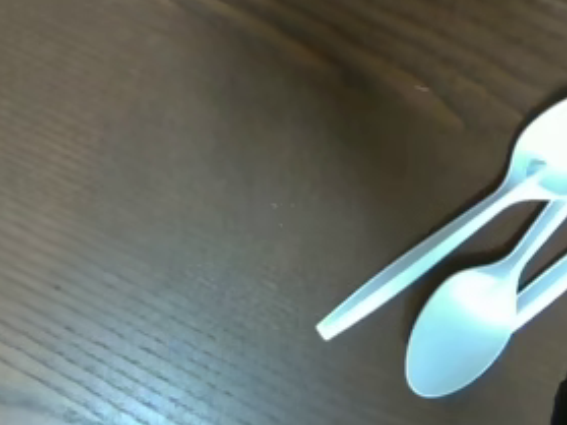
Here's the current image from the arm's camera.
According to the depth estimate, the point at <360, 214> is 11.7 inches from the camera.
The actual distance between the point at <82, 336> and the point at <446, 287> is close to 6.3 inches.
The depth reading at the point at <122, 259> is 11.5 inches.
